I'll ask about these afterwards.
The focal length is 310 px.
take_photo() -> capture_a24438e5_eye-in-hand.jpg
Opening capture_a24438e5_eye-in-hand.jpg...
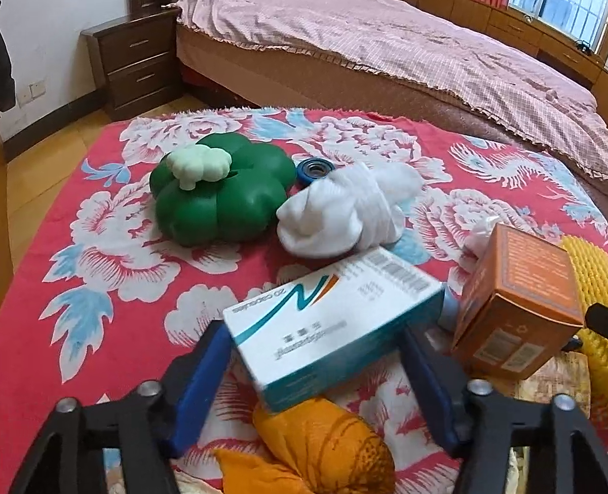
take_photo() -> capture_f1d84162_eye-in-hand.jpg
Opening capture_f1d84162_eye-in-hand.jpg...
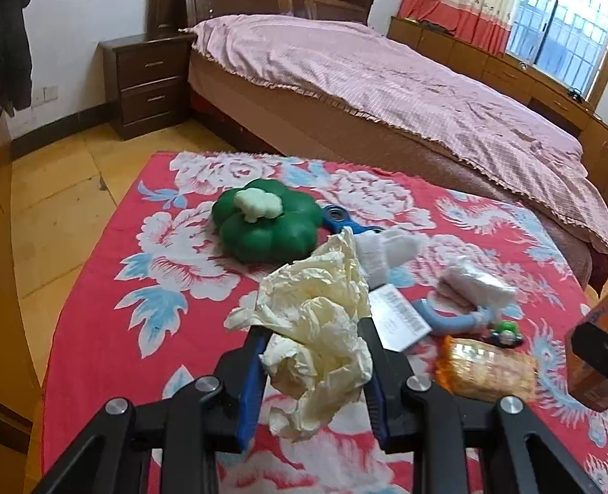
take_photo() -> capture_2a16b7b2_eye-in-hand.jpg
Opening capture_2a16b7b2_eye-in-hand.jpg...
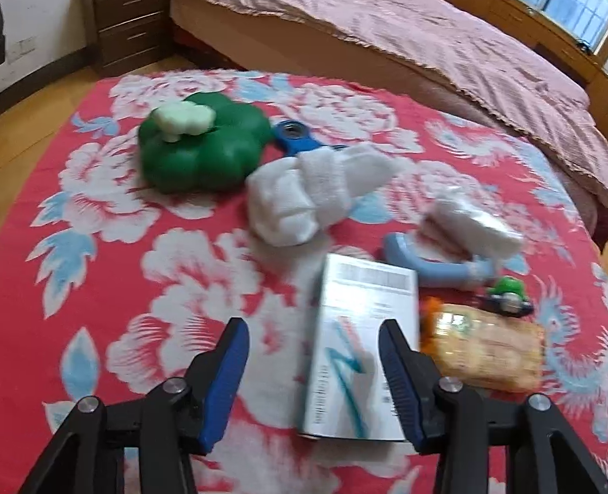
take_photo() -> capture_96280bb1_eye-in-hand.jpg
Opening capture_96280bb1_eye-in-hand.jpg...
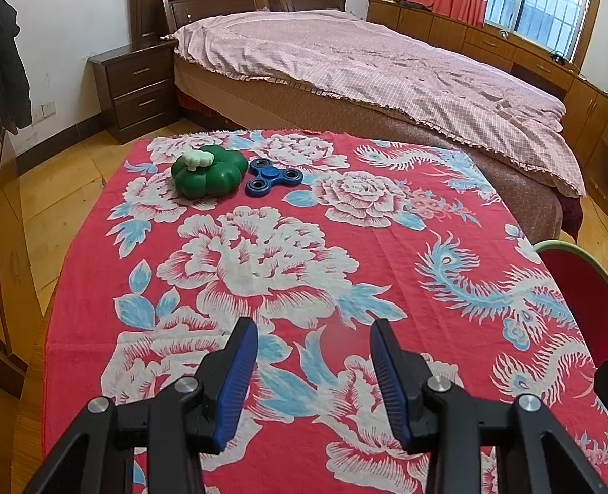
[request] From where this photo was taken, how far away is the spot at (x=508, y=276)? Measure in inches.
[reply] 11.6
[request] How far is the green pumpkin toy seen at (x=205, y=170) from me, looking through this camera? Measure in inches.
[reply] 13.2
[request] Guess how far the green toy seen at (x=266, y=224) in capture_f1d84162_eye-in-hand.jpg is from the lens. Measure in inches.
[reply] 9.4
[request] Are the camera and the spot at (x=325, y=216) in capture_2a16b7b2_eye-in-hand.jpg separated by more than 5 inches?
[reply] yes
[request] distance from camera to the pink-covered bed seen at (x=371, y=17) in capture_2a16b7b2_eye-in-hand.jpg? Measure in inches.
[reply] 28.2
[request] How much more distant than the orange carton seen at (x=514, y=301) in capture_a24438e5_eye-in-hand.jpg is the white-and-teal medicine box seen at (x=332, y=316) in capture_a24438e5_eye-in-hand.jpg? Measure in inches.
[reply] 1.0
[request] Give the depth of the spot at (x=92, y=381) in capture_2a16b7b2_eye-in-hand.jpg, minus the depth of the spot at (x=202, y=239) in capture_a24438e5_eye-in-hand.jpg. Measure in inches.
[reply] -2.0
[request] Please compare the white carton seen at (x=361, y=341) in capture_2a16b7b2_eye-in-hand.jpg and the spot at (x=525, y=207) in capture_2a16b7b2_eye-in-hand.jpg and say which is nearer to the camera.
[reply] white carton seen at (x=361, y=341) in capture_2a16b7b2_eye-in-hand.jpg
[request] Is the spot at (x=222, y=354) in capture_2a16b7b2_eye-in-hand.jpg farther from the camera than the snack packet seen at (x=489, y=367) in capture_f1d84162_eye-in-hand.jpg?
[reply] no
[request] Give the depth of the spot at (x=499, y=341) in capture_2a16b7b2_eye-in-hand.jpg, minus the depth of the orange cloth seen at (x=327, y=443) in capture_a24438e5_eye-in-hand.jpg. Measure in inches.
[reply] 1.8
